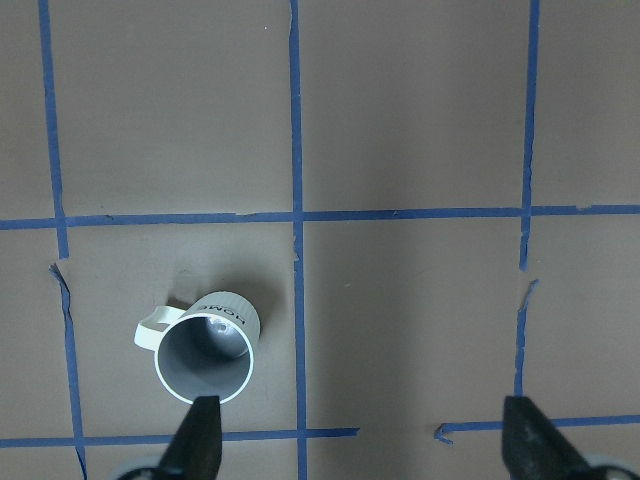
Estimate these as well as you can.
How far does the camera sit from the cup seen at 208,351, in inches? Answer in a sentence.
The camera sees the cup seen at 208,351 at a depth of 19.4 inches.
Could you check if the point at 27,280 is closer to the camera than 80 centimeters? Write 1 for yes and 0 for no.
1
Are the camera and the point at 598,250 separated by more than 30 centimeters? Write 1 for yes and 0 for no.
1
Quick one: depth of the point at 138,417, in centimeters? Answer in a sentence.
The z-distance from the camera to the point at 138,417 is 50.1 centimeters.
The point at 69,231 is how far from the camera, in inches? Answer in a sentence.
Measured from the camera, the point at 69,231 is 18.6 inches away.
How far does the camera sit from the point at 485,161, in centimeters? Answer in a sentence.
Measured from the camera, the point at 485,161 is 48.2 centimeters away.
